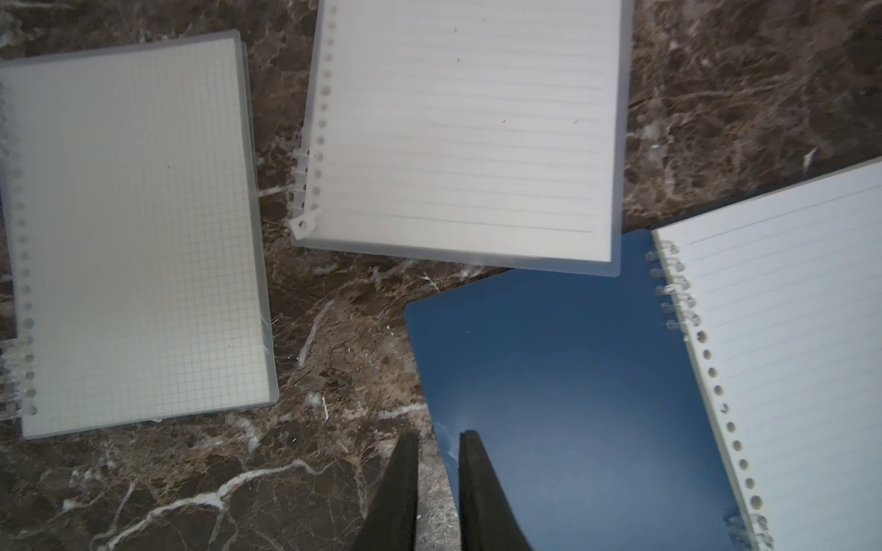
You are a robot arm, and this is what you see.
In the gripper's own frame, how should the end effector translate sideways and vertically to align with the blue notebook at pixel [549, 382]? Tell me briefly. It's 64 millimeters right and 45 millimeters down.
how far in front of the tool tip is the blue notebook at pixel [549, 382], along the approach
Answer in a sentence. The approach-axis offset between the TCP and the blue notebook at pixel [549, 382] is 71 millimeters.
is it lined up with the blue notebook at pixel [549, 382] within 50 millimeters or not No
